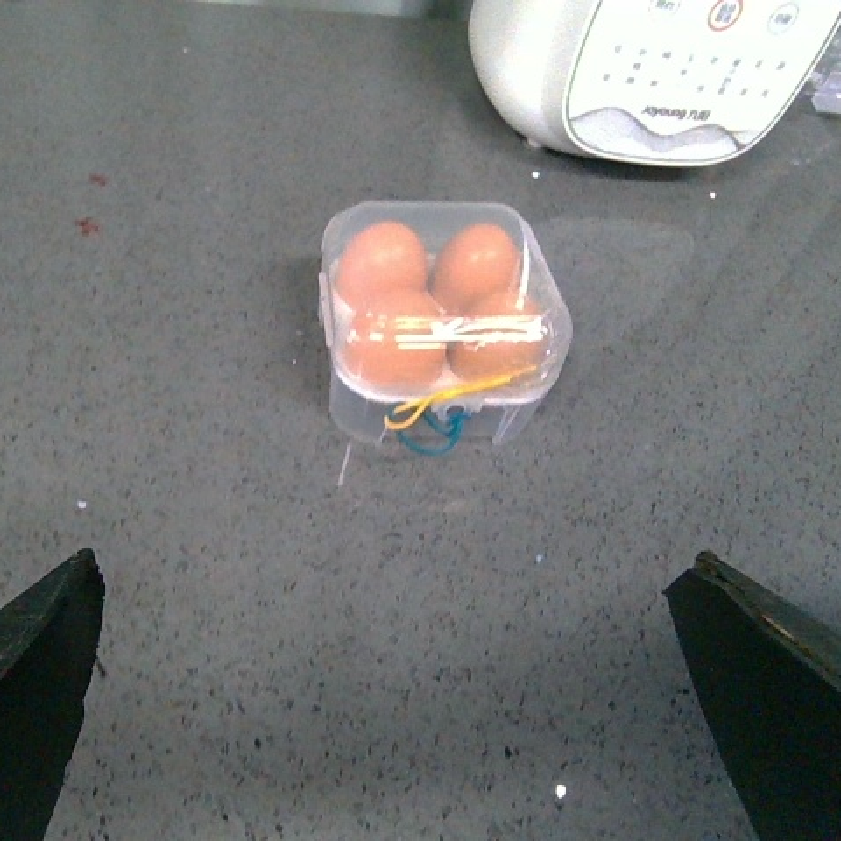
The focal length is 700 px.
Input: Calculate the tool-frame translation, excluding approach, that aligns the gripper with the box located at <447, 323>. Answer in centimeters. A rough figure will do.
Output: 4 right, 3 down
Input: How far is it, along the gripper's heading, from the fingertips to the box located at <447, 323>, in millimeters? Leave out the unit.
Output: 181
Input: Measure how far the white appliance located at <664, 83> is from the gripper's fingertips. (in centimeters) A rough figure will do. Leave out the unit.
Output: 44
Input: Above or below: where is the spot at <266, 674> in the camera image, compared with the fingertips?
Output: below
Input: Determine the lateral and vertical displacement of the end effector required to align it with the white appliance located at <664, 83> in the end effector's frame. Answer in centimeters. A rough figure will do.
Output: 20 right, 4 up
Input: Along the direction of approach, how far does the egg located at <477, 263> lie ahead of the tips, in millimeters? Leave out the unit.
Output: 219
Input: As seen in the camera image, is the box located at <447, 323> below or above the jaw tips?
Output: above
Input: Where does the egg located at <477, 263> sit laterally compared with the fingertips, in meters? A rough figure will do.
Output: 0.06 right
